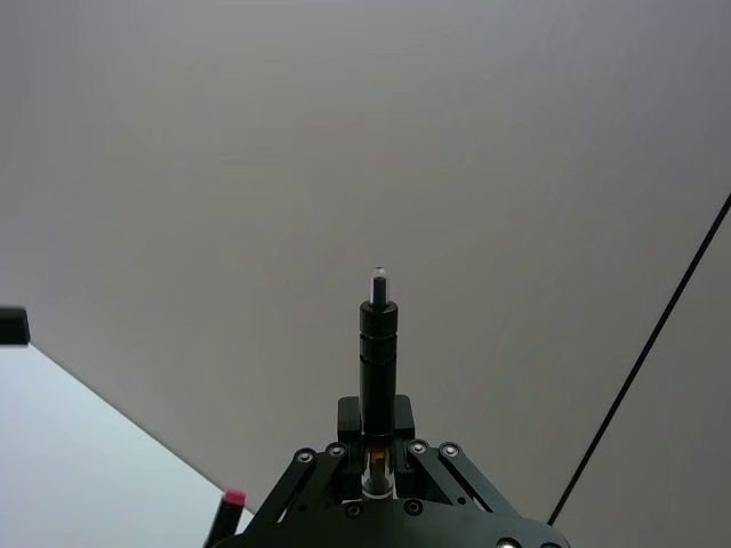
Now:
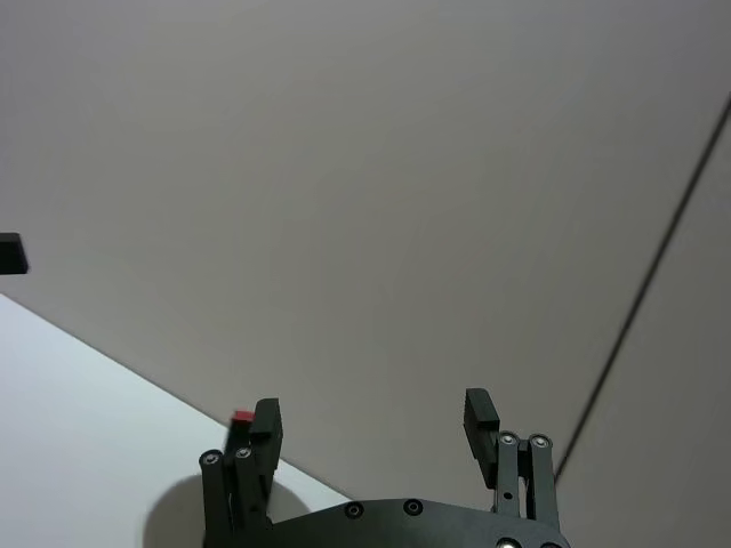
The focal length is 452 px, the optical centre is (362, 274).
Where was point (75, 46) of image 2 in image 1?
[96, 85]
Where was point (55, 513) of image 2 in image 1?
out of view
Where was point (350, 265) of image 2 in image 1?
[339, 331]
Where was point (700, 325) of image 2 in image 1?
[671, 434]
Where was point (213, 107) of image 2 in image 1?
[222, 162]
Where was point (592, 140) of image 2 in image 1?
[580, 245]
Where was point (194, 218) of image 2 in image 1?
[192, 265]
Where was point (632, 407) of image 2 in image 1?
[601, 504]
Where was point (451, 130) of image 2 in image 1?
[449, 216]
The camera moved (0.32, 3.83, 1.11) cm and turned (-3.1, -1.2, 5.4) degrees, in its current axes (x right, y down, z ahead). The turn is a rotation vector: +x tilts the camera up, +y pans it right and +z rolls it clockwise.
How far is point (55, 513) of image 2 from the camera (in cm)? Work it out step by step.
Match in image 1: out of view, so can't triangulate
Depth by eye ≈ 32.6 cm
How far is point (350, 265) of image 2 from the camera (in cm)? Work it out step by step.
Match in image 1: (339, 331)
Lens distortion: small
Without the rotation = (339, 331) rotated by (3.1, 1.2, -5.4) degrees = (353, 308)
Disparity in y = 308 − 265 = 43 px
Pixels from centre = 308 − 274 = 34 px
Depth = (focal length × move down − pixels from centre × move ahead) / disparity = (452 × 3.83 − 34 × 1.11) / 43 = (1731.16 − 37.74) / 43 = 1693.42 / 43 = 39.4 cm
